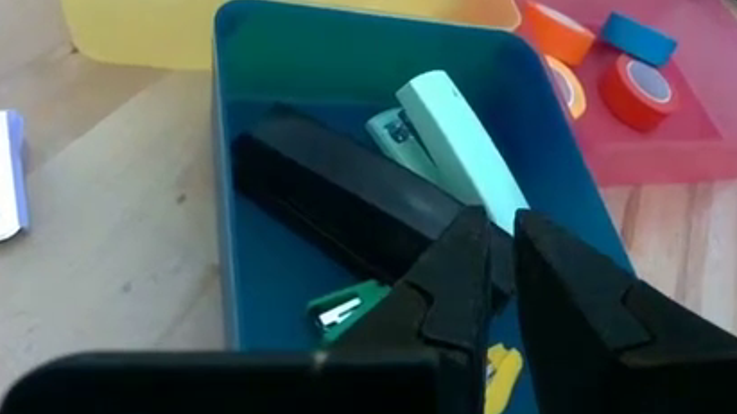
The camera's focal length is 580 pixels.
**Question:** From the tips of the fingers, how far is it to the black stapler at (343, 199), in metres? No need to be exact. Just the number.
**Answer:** 0.16

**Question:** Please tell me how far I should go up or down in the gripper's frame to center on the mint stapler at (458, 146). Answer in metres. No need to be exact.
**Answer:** down 0.06

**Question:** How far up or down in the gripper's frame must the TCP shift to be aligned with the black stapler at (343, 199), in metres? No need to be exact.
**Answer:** down 0.07

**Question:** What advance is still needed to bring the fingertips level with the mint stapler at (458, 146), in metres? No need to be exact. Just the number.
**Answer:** 0.18

